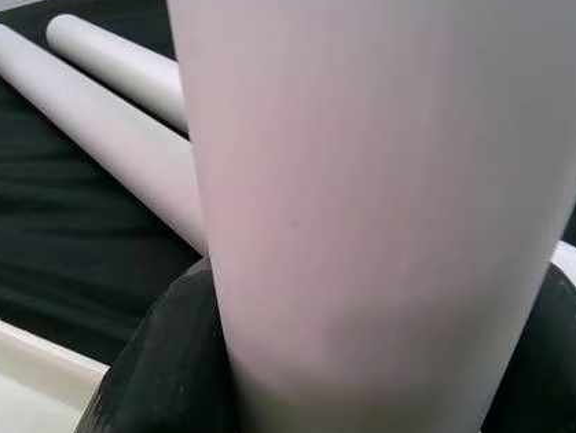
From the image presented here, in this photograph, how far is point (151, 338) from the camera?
0.065 m

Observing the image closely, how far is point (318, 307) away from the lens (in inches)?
2.12

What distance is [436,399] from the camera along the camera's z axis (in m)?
0.060

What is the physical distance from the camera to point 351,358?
5.6 cm

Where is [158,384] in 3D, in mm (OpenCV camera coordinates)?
(-13, 18, 58)

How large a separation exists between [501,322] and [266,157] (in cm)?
3.0

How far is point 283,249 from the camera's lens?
53 mm

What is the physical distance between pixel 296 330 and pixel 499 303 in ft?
0.068

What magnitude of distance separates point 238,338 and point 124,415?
1.4 cm

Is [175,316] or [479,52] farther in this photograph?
[175,316]

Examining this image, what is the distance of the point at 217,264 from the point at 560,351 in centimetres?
3.9

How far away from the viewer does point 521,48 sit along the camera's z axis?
47 millimetres

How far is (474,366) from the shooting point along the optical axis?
5.9 centimetres

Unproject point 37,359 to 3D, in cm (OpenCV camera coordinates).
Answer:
(-7.6, 4.4, 17.0)

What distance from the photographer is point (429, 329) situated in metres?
0.054

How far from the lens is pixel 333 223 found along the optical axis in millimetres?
51

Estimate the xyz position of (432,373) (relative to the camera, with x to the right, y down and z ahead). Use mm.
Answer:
(15, 16, 57)
